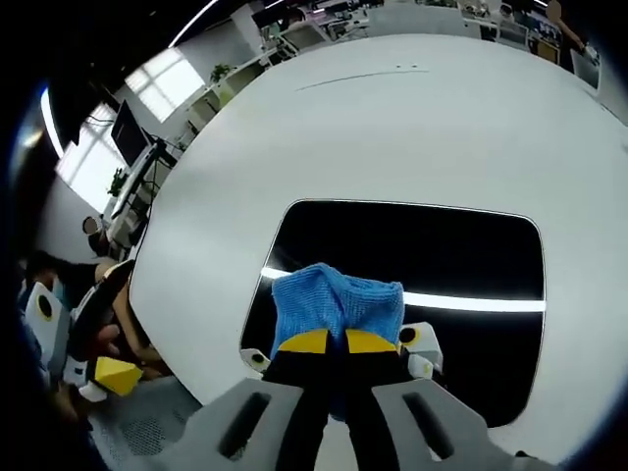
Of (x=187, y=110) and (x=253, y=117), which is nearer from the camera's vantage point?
(x=253, y=117)

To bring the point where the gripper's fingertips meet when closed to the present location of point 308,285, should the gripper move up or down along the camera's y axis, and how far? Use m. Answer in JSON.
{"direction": "up", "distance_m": 0.028}

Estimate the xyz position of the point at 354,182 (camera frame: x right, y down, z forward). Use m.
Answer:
(0.027, -0.054, 0.188)

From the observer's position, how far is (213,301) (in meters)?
0.187

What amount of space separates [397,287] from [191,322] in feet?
0.724

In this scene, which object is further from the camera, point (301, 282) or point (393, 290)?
point (301, 282)

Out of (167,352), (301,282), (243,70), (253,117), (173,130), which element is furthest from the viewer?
(173,130)

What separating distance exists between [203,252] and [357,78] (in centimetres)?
42.0

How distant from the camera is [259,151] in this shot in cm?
29.0

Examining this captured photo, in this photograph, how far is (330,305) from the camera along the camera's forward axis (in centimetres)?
10.9

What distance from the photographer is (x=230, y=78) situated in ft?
8.290

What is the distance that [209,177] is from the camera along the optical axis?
0.328 metres

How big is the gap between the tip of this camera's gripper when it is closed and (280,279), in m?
0.051

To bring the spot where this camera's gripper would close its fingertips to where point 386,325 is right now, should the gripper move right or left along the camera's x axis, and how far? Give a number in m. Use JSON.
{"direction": "right", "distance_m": 0.022}

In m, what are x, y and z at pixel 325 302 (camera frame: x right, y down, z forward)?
(0.000, 0.035, 0.111)

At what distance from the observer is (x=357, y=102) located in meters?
0.264

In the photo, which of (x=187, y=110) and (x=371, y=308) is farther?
(x=187, y=110)

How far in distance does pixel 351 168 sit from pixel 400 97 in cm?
16.4

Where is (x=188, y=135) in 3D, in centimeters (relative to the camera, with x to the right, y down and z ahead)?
(-309.3, -233.3, 346.8)

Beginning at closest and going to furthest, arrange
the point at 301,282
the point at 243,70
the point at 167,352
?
the point at 301,282 → the point at 167,352 → the point at 243,70

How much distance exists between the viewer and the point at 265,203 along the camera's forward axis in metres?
0.223

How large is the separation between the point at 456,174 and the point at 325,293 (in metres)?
0.152

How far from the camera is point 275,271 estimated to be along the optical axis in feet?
0.563

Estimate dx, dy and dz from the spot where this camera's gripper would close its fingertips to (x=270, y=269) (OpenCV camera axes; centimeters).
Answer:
(-6.0, -2.9, 4.7)

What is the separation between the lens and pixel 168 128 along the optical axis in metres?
2.982

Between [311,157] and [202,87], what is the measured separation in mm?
5281

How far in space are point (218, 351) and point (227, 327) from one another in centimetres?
2.9
